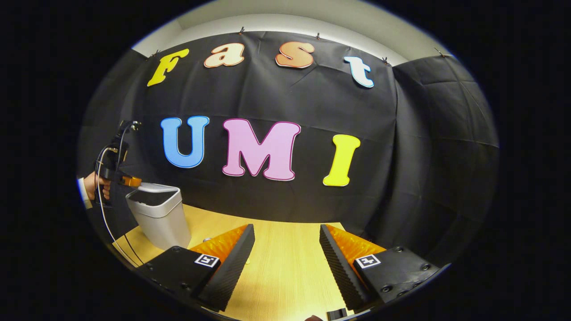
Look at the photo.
Is pixel column 353, row 173 nearer the camera than pixel column 324, row 238, or is it the reverse?
pixel column 324, row 238
At what distance from the camera does pixel column 190, row 154 appear?
622 millimetres
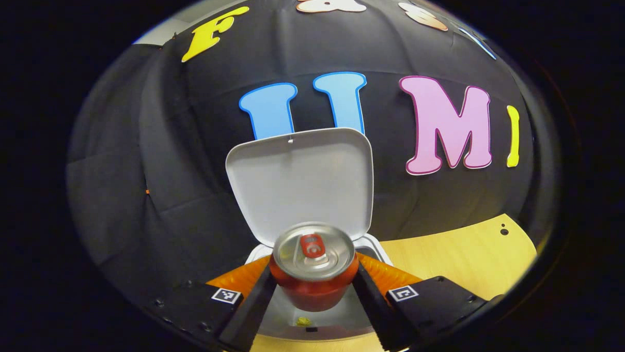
Is pixel column 181, row 137 nearer the camera than pixel column 345, row 173, or is it the reverse?
pixel column 345, row 173
At what distance from the camera does pixel column 195, row 214 appear?
520 millimetres
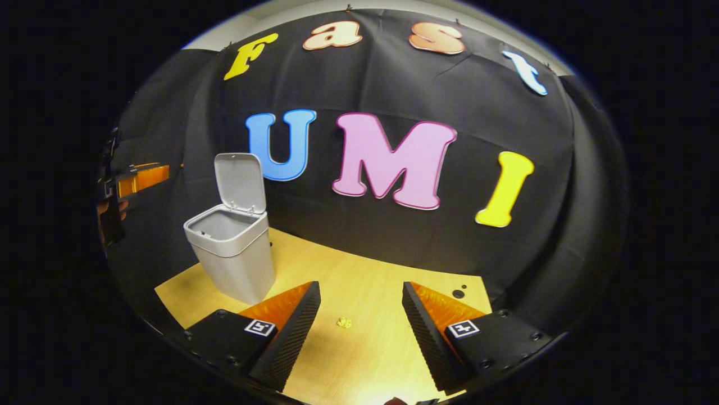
Is pixel column 272, row 221 nearer the camera than pixel column 467, row 94, or is it the reverse?
pixel column 467, row 94
At what distance from the camera does pixel column 321, row 155 appear?
571 millimetres
